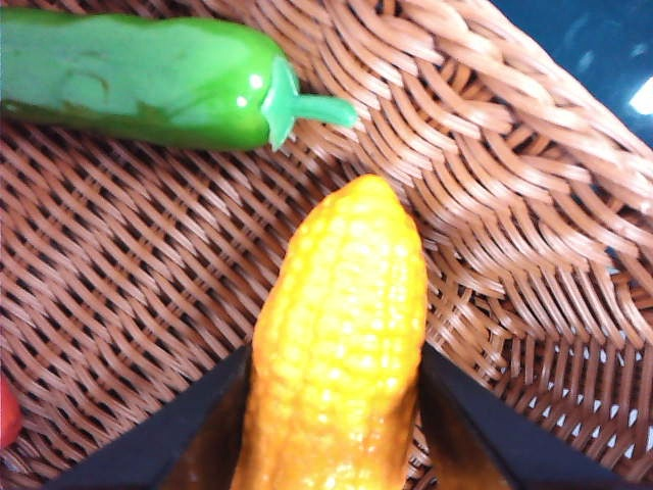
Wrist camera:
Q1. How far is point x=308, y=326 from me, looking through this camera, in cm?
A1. 10.0 centimeters.

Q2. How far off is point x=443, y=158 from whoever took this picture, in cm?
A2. 12.0 centimeters.

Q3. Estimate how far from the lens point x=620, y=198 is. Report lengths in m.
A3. 0.098 meters.

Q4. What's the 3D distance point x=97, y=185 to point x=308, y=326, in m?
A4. 0.089 meters.

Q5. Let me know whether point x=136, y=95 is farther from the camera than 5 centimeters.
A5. Yes.

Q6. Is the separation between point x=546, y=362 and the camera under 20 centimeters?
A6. Yes.

